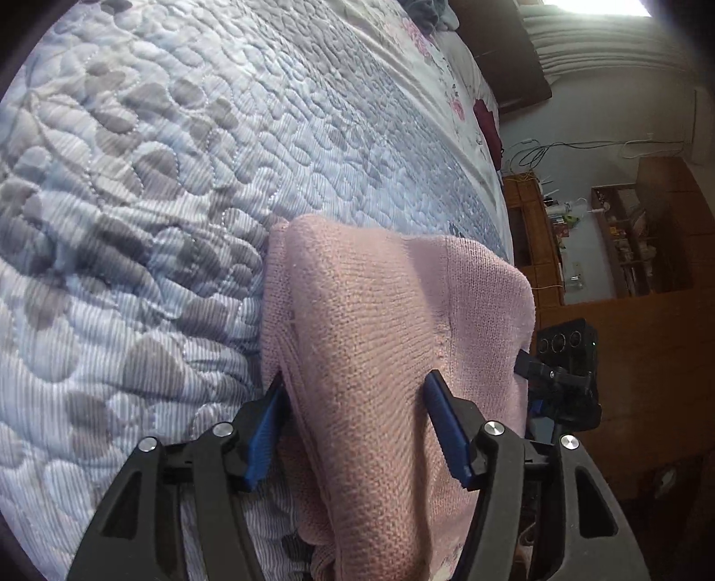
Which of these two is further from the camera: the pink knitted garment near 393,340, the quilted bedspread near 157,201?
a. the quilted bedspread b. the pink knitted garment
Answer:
b
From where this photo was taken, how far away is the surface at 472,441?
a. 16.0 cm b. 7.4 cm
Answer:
b
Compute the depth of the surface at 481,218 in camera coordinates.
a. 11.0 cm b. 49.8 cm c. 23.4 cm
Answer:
b
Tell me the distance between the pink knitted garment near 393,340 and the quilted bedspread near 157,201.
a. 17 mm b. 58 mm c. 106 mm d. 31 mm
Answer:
c
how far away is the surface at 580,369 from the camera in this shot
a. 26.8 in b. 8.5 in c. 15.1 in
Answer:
b
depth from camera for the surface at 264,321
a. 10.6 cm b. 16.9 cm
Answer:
a
